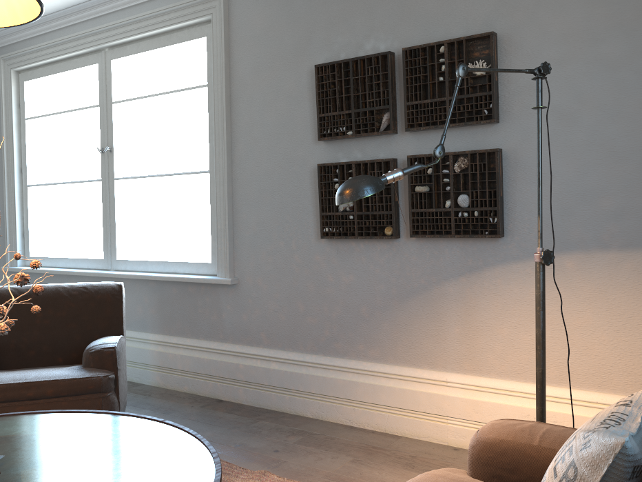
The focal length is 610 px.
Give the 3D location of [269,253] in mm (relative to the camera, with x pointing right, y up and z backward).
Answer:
(-308, -75, -3685)

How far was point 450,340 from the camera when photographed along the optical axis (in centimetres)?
305

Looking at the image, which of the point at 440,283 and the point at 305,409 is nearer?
the point at 440,283

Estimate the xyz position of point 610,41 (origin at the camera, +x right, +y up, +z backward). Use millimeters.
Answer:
(1237, 853, -2581)

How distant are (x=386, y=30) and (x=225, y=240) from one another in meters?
1.58

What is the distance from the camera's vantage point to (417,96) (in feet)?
10.1

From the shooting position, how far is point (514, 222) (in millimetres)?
2841

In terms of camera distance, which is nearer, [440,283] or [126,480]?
[126,480]

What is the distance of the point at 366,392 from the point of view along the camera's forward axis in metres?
3.29

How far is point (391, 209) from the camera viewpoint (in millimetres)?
3172

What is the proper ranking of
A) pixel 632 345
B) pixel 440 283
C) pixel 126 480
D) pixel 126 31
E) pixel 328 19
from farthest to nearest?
pixel 126 31, pixel 328 19, pixel 440 283, pixel 632 345, pixel 126 480

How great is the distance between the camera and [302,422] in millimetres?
3427

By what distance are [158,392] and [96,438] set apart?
2336 millimetres

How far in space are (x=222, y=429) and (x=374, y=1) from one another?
2436 millimetres

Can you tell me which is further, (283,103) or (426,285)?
(283,103)

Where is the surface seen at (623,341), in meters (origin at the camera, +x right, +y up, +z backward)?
(1.30, -0.43, -2.60)

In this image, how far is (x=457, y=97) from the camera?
9.55 ft

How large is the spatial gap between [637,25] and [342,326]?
2030 mm

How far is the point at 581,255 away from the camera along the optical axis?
268 cm

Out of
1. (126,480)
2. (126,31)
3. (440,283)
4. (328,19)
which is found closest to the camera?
(126,480)

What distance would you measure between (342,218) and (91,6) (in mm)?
2651

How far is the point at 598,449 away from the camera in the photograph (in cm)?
106

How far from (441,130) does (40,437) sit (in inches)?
85.9
